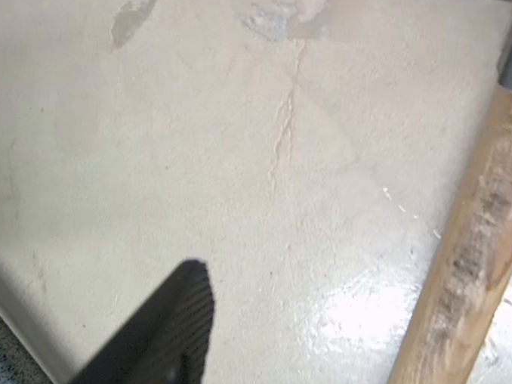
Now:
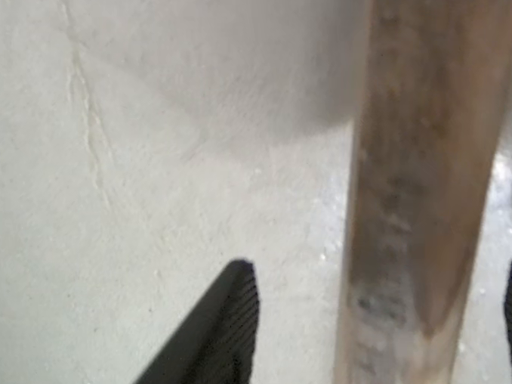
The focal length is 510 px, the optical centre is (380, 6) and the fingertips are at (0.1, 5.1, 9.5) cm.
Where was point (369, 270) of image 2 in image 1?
[465, 243]
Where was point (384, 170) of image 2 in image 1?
[488, 188]
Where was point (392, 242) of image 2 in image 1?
[482, 229]
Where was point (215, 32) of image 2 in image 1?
[386, 100]
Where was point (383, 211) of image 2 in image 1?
[482, 210]
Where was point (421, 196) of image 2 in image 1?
[505, 206]
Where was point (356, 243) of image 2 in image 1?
[460, 227]
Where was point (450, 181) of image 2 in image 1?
out of view
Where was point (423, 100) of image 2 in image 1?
out of view
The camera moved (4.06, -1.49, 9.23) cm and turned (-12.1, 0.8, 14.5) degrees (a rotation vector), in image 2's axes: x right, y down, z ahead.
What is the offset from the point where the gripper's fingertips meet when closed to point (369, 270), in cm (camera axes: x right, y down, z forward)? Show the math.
In image 1: (465, 243)
Lens distortion: small
With the camera's turn undone = (465, 243) rotated by (12.1, -0.8, -14.5) degrees = (492, 97)
Disparity in y = 97 − 270 = -173 px
Pixels from centre = 97 − 6 = 91 px
Depth = (focal length × move down − pixels from centre × move ahead) ÷ disparity = (510 × (-1.49) − 91 × 9.23) ÷ (-173) = (-759.9 − 839.93) ÷ (-173) = -1599.83 ÷ (-173) = 9.2 cm
Right of the camera ≈ -0.2 cm
Down from the camera ≈ 4.5 cm
From the fingertips = (right, down, depth) − fingertips = (-0.2, 4.5, 9.2) − (0.1, 5.1, 9.5) = (-0.3, -0.6, -0.3) cm
If I closed now, would that point be between the fingertips? yes
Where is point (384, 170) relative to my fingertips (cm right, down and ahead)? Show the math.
In image 1: (488, 188)
Lens distortion: small, but non-square pixels can throw off triangulation
Depth by eye ≈ 8.3 cm
Right of the camera ≈ 0.1 cm
Down from the camera ≈ 2.5 cm
From the fingertips = (right, down, depth) − fingertips = (0.1, 2.5, 8.3) − (0.1, 5.1, 9.5) = (0.0, -2.6, -1.2) cm
If I closed now, would that point be between the fingertips? no
